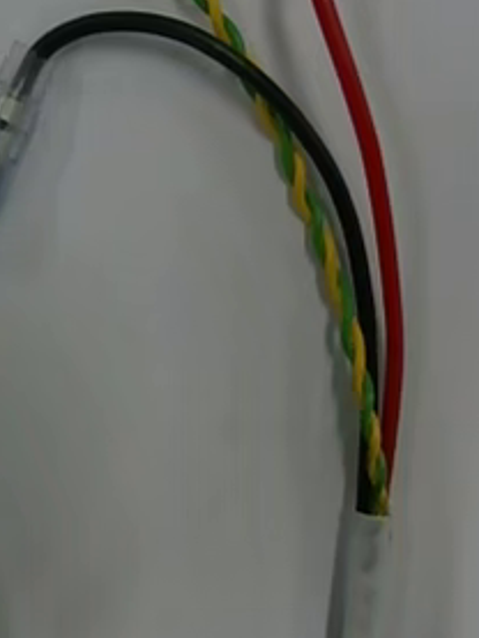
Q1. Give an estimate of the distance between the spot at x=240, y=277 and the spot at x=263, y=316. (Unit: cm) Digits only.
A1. 0.5

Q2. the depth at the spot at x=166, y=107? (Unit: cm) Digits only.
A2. 9.4

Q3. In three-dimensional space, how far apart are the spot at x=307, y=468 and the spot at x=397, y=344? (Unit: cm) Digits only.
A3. 1.8

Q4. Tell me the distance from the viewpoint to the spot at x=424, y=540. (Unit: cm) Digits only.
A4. 10.9

